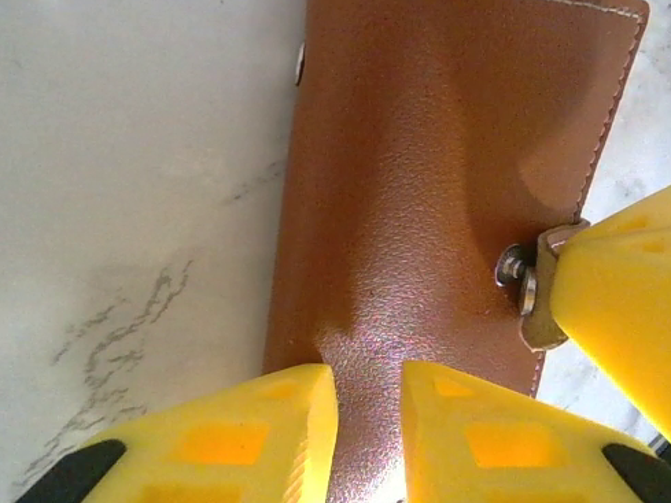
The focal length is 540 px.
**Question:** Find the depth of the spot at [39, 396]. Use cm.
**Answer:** The camera is 7.6 centimeters from the spot at [39, 396].

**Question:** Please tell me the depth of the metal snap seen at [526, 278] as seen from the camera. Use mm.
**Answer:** Somewhere near 104 millimeters.

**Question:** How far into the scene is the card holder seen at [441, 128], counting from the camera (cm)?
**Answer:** About 8.1 centimeters.

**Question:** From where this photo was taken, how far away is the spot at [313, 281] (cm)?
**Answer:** Looks like 8.3 centimeters.

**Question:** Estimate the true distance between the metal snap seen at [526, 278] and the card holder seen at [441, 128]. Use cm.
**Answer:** I get 4.0 centimeters.

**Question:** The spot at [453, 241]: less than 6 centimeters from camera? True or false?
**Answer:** False

